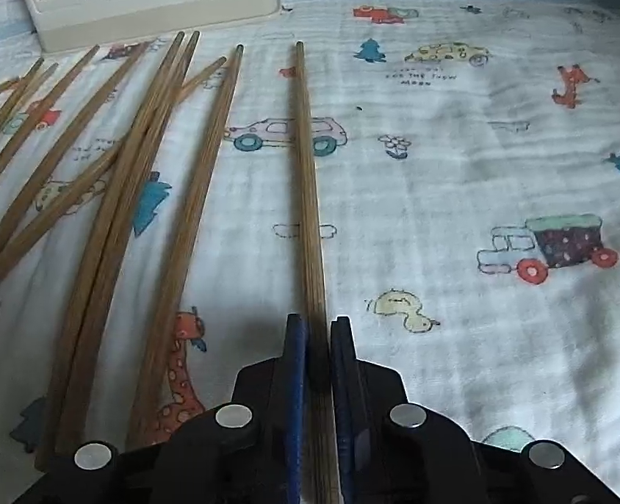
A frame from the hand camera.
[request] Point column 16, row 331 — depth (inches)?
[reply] ~5.4 inches
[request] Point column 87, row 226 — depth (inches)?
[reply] ~6.5 inches
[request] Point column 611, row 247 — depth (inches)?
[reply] ~5.7 inches
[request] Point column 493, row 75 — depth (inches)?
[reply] ~8.7 inches
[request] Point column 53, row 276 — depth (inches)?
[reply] ~6.0 inches
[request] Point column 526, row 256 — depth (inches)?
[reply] ~5.8 inches
